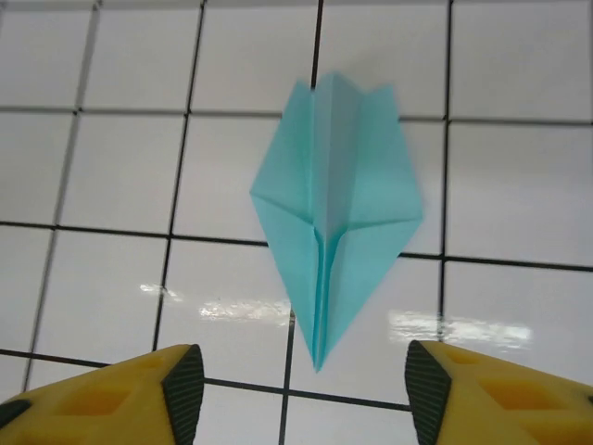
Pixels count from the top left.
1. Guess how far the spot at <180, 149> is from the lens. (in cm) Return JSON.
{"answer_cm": 28.9}
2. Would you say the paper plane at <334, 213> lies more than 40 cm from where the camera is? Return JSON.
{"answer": false}
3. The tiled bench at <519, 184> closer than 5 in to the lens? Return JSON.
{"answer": false}
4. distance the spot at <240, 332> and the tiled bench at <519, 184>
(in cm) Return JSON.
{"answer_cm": 22.0}
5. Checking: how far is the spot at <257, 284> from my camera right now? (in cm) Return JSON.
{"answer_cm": 26.4}
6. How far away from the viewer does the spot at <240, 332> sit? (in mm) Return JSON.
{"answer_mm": 261}
